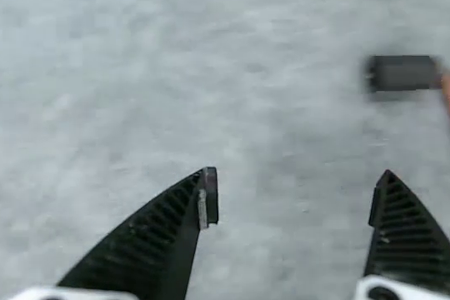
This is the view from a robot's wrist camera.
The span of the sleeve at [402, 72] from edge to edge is 18 millimeters.
